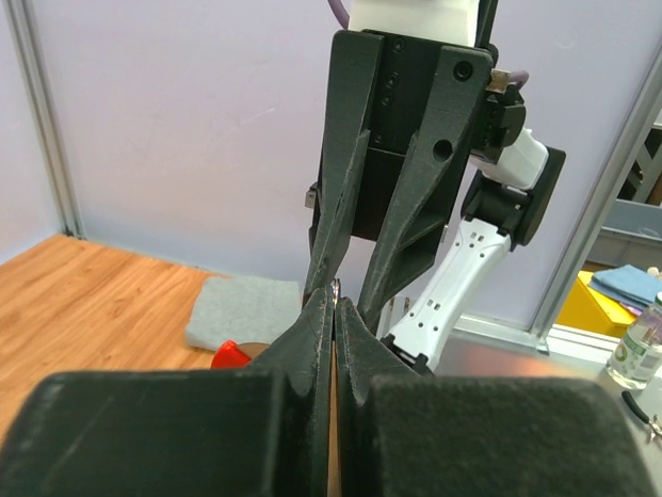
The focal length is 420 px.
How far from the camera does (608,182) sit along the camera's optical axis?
633mm

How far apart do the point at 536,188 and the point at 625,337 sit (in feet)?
1.23

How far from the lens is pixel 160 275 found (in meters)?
0.82

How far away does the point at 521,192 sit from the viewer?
51.5cm

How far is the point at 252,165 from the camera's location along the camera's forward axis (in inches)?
30.89

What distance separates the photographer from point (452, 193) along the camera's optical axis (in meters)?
0.20

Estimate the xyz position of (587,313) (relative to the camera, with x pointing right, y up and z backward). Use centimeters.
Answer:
(70.3, -17.7, -111.9)

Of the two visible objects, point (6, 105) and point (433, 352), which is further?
point (6, 105)

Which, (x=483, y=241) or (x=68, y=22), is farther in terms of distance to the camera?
(x=68, y=22)

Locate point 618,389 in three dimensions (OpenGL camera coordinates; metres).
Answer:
(0.484, -0.237, -0.683)

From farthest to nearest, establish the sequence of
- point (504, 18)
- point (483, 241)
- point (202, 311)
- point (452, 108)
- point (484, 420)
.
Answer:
point (202, 311) > point (504, 18) > point (483, 241) > point (452, 108) > point (484, 420)

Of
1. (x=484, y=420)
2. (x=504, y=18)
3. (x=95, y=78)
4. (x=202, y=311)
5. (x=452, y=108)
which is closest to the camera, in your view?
(x=484, y=420)

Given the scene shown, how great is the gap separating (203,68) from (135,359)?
49.3 cm

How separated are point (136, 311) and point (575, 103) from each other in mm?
782

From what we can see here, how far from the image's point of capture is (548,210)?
27.17 inches

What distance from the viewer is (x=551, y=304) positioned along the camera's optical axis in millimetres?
749

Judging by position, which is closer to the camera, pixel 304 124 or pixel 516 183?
pixel 516 183

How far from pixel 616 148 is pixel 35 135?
1036 millimetres

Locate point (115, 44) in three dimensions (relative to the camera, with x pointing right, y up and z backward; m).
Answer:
(-0.379, 0.359, -0.732)

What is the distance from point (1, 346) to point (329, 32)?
695mm

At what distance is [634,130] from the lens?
0.59m

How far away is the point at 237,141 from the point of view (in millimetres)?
768

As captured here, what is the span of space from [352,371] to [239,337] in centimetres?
62.3
